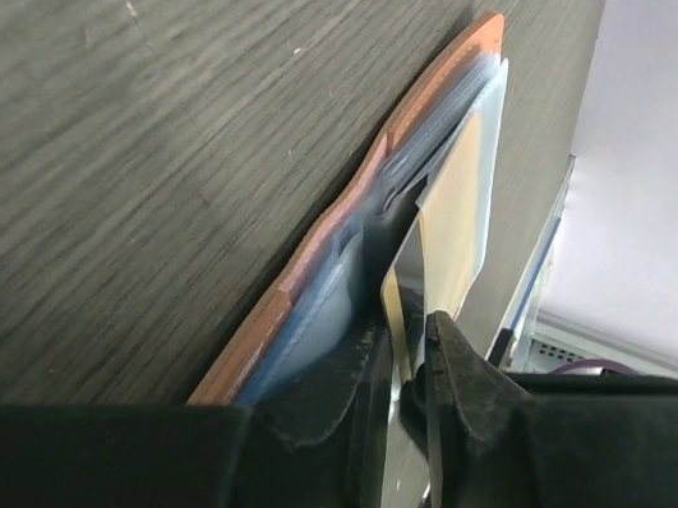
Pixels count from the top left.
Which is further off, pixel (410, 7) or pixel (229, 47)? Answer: pixel (410, 7)
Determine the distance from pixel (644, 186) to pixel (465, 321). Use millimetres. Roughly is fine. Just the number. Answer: 343
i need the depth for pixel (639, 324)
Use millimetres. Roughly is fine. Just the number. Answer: 657
